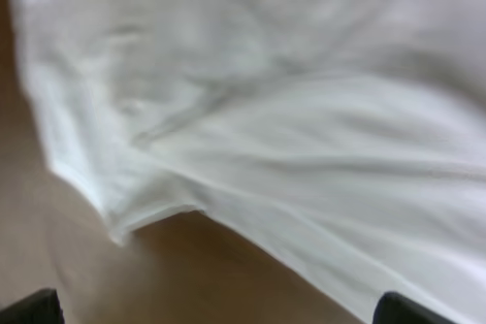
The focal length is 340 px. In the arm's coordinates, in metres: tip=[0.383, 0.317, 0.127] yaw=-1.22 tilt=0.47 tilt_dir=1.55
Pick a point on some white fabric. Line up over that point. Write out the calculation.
White fabric: at (334, 120)
Spot straight below the gripper: (309, 190)
Error right in the picture ≈ 0.011 m
Error up in the picture ≈ 0.044 m
Picture right, in the arm's axes = (cos(yaw), sin(yaw)) = (cos(-1.22), sin(-1.22)) = (0.344, -0.939)
Picture up, in the arm's axes = (-sin(yaw), cos(yaw)) = (0.939, 0.344)
Move = error right · picture right + error up · picture up = 0.011 · (0.344, -0.939) + 0.044 · (0.939, 0.344) = (0.045, 0.005) m
Target = tip + move = (0.383, 0.317) + (0.045, 0.005) = (0.428, 0.322) m
Length of the move = √(0.045² + 0.005²) = 0.045 m
Lined up before moving (within 0.02 m)? 0.045 ≥ 0.02, so no
